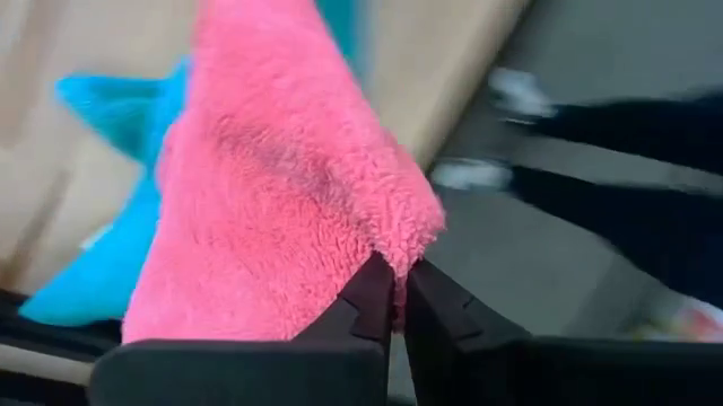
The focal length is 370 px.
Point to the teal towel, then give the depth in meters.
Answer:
(92, 271), 0.218 meters

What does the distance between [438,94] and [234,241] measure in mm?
176

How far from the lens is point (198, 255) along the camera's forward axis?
5.41 inches

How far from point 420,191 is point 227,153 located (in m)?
0.079

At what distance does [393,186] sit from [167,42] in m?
0.174

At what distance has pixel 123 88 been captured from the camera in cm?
20.0

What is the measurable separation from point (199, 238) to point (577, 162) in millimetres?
1084

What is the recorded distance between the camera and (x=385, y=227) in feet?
0.335

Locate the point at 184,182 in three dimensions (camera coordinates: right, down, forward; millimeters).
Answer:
(-71, -9, 144)

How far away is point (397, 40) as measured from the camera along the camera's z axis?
23.1cm

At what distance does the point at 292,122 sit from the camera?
0.128 m

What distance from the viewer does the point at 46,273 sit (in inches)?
8.97

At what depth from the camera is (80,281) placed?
21.7 cm

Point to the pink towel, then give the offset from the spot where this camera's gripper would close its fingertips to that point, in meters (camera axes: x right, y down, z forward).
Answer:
(389, 244), offset (-0.003, -0.009, -0.010)

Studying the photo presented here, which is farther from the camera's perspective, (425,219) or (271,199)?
(271,199)

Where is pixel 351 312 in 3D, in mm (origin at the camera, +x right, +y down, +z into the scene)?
(-2, 20, 67)

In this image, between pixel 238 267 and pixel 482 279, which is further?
pixel 482 279

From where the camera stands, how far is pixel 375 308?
69 mm
